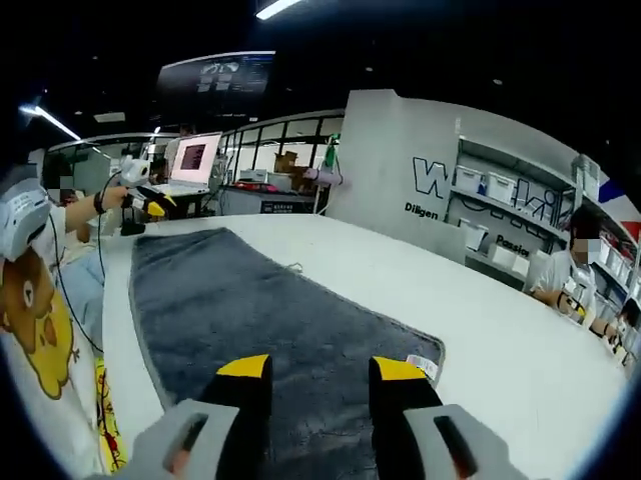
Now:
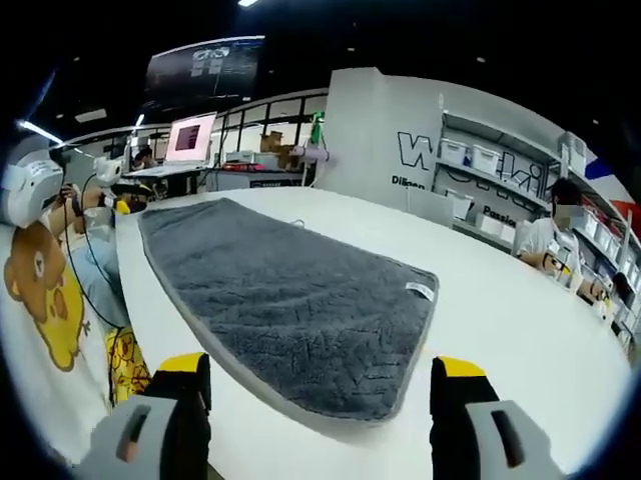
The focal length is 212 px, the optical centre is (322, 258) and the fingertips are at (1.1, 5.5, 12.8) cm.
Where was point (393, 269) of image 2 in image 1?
[393, 336]
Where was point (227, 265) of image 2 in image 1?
[204, 324]
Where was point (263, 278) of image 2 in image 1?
[239, 348]
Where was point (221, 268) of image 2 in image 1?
[197, 328]
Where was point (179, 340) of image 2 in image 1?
[149, 415]
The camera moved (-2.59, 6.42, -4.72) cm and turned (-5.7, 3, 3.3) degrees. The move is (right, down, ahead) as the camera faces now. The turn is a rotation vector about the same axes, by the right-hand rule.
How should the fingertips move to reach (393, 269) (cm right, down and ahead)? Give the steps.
In image 1: (393, 336)
Lens distortion: too large to triangulate
Depth ≈ 35.5 cm
Right of the camera ≈ 12.3 cm
Down from the camera ≈ 2.0 cm
Offset = (right, down, depth) - fingertips = (12.3, 2.0, 35.5) - (1.1, 5.5, 12.8) = (11.2, -3.5, 22.7) cm
Between the fingers? no
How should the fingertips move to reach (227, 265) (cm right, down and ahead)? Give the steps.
In image 1: (204, 324)
Lens distortion: too large to triangulate
Depth ≈ 29.2 cm
Right of the camera ≈ -14.0 cm
Down from the camera ≈ 1.1 cm
Offset = (right, down, depth) - fingertips = (-14.0, 1.1, 29.2) - (1.1, 5.5, 12.8) = (-15.1, -4.4, 16.4) cm
Between the fingers? no
